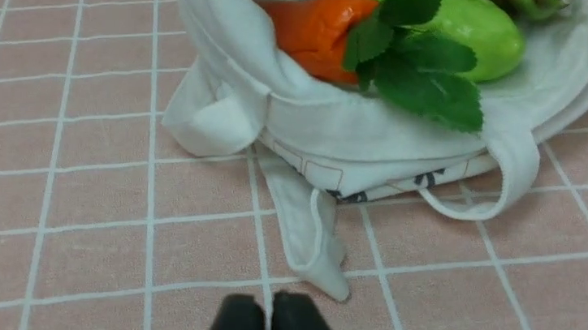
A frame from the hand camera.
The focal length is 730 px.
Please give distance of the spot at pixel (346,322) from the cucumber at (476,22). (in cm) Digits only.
15.6
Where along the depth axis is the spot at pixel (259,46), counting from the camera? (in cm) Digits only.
27.6
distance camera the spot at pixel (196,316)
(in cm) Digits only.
28.5
